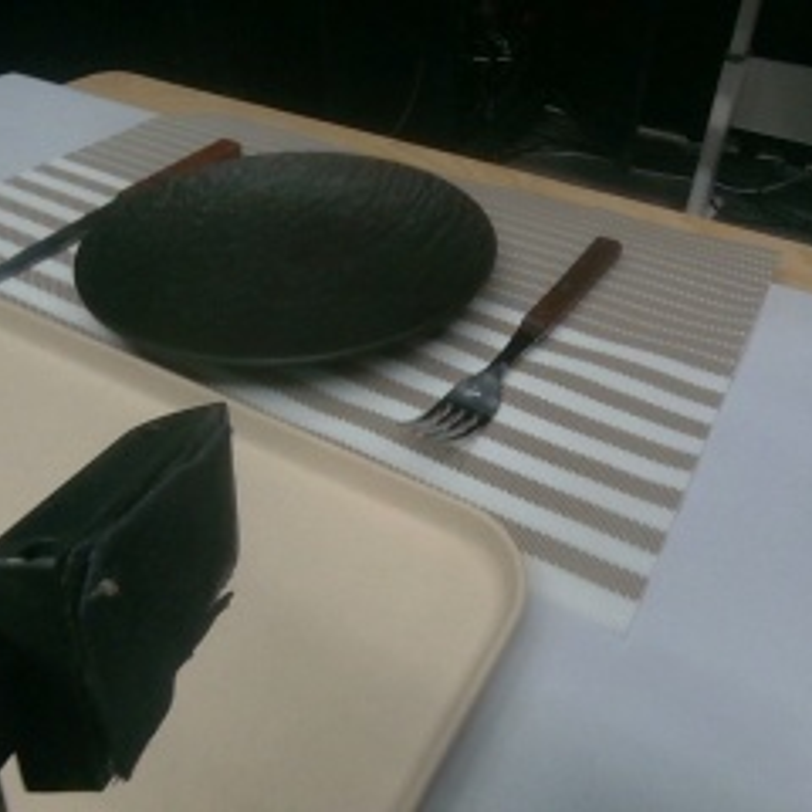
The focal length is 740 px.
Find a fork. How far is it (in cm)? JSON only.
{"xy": [461, 414], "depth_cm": 31.2}
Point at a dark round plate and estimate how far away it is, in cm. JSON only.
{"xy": [292, 258], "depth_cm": 38.9}
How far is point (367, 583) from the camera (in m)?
0.246
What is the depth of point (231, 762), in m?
0.202
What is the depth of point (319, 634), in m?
0.231
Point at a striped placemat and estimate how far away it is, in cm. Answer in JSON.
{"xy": [576, 465], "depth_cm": 29.4}
